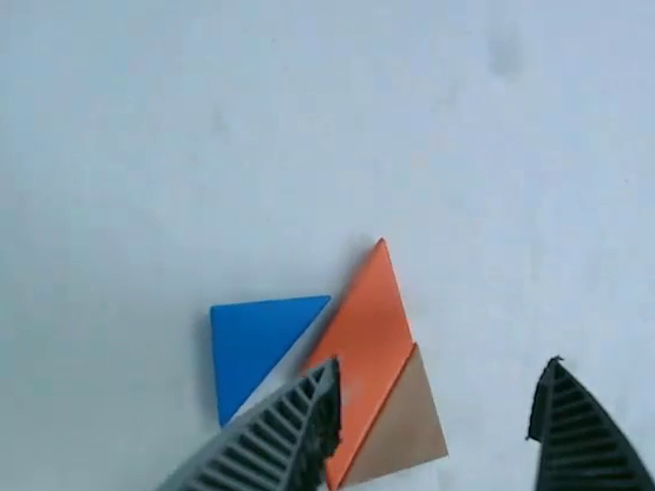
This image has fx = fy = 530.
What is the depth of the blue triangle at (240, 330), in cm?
14.5
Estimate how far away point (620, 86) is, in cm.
18.3
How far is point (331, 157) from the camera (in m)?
0.163
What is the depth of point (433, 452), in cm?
15.2
